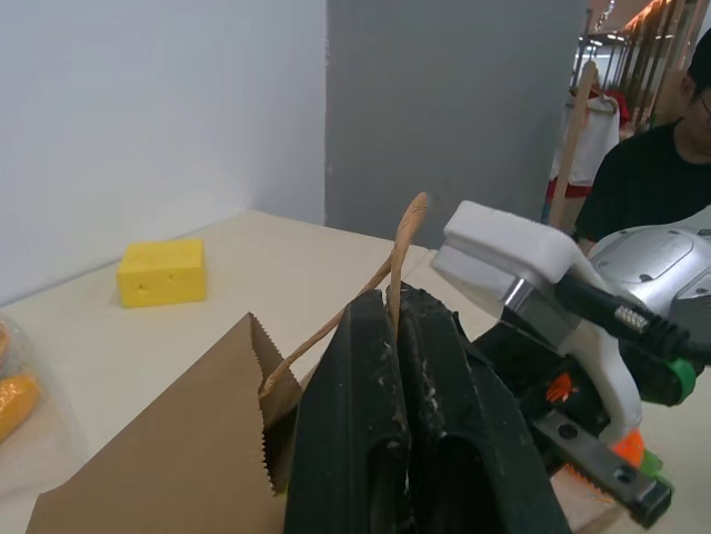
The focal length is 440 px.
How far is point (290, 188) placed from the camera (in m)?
0.938

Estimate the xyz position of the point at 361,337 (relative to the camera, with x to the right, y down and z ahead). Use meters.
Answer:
(0.001, 0.011, 0.071)

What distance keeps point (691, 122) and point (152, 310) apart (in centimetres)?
100.9

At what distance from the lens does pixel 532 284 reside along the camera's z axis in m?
0.111

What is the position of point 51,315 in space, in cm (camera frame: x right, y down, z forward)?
(-35.1, 5.1, 50.3)

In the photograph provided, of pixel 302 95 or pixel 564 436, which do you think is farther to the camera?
pixel 302 95

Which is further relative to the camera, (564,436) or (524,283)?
(564,436)

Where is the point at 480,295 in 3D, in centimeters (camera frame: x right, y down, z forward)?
(3.5, 0.7, 12.2)

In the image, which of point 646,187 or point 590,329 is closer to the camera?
point 590,329

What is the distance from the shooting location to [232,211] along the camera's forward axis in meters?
0.809

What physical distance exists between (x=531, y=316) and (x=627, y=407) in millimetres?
65

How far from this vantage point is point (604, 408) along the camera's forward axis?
0.151 m

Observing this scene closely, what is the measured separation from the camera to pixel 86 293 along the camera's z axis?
548 millimetres

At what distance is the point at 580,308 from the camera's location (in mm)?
113

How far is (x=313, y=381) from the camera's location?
0.067m

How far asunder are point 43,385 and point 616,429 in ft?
1.456

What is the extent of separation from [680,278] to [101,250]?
647mm

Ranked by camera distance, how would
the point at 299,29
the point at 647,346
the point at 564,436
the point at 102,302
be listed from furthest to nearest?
the point at 299,29 > the point at 102,302 > the point at 564,436 > the point at 647,346

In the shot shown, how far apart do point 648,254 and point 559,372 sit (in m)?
0.086

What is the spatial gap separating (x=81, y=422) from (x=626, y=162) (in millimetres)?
1072

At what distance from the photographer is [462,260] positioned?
12.4cm

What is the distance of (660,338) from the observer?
0.331 feet

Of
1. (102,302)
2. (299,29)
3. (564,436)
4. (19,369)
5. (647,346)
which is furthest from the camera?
(299,29)
